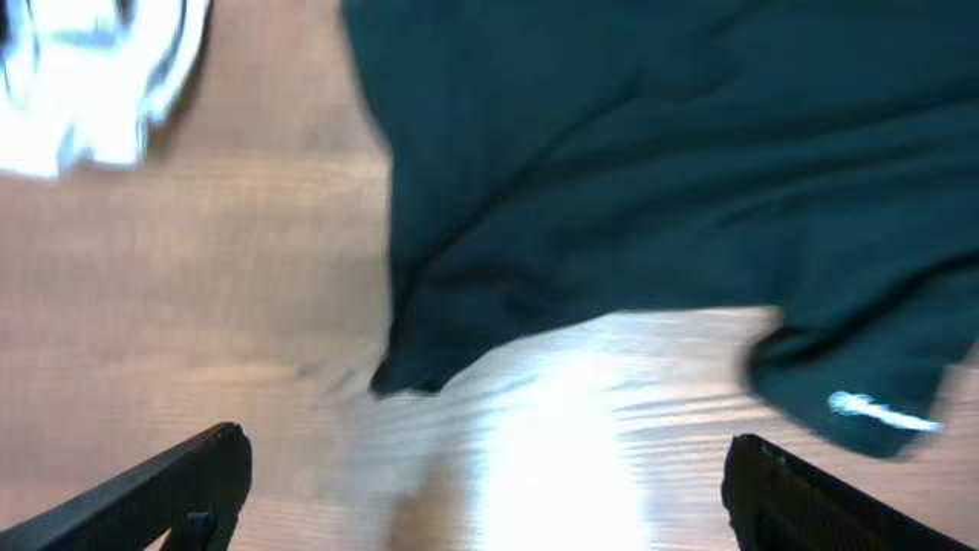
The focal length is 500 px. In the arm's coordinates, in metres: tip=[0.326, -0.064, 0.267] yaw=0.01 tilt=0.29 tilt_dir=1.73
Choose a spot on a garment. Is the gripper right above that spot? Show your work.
Garment: at (667, 153)
Spot straight below the gripper: (506, 261)
Error right in the picture ≈ 0.108 m
Error up in the picture ≈ 0.075 m
Picture right, in the arm's axes = (cos(yaw), sin(yaw)) = (cos(0.01), sin(0.01)) = (1.000, 0.010)
Picture up, in the arm's axes = (-sin(yaw), cos(yaw)) = (-0.010, 1.000)
Move = error right · picture right + error up · picture up = 0.108 · (1.000, 0.010) + 0.075 · (-0.010, 1.000) = (0.107, 0.076) m
Goal = tip + move = (0.326, -0.064) + (0.107, 0.076) = (0.433, 0.012) m
Distance to move = √(0.107² + 0.076²) = 0.131 m
Lined up (within 0.02 m)? 0.131 ≥ 0.02, so no
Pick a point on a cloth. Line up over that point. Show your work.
Cloth: at (97, 58)
Spot straight below the gripper: (506, 261)
Error right in the picture ≈ -0.244 m
Error up in the picture ≈ 0.125 m
Picture right, in the arm's axes = (cos(yaw), sin(yaw)) = (cos(0.01), sin(0.01)) = (1.000, 0.010)
Picture up, in the arm's axes = (-sin(yaw), cos(yaw)) = (-0.010, 1.000)
Move = error right · picture right + error up · picture up = -0.244 · (1.000, 0.010) + 0.125 · (-0.010, 1.000) = (-0.245, 0.123) m
Goal = tip + move = (0.326, -0.064) + (-0.245, 0.123) = (0.081, 0.059) m
Distance to move = √((-0.245)² + 0.123²) = 0.274 m
Lined up already (within 0.02 m)? 0.274 ≥ 0.02, so no
